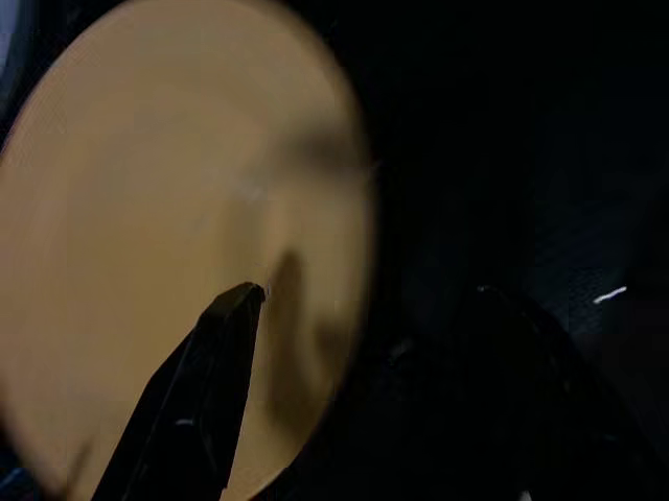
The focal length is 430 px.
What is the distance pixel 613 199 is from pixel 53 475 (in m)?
0.243

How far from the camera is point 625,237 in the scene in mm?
124

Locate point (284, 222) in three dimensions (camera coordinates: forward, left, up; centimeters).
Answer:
(15.5, 1.9, 0.9)

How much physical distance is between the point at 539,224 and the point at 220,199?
0.120m

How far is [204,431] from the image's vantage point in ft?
0.226

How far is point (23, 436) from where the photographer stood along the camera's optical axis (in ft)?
0.641

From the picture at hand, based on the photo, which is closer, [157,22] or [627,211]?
[627,211]

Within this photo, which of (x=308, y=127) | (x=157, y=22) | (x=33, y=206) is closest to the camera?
(x=308, y=127)

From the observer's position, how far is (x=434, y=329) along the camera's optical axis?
5.59 inches

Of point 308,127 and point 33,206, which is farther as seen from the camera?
point 33,206

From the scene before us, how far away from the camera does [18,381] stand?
20.5 centimetres

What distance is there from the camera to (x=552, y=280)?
0.130m

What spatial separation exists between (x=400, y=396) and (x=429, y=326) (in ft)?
0.085

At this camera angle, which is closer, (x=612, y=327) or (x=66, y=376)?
(x=612, y=327)

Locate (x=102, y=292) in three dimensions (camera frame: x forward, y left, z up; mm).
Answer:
(201, 112, -22)

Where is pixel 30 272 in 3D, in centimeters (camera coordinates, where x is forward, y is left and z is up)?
(21.9, 15.9, -1.4)

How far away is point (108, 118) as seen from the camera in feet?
0.679

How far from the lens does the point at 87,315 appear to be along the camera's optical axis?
20.4cm

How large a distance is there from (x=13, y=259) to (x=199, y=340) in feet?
0.658

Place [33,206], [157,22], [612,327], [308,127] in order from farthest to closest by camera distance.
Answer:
1. [33,206]
2. [157,22]
3. [308,127]
4. [612,327]

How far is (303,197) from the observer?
15.1cm

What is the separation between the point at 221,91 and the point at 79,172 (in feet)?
0.323

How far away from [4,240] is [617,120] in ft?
0.910
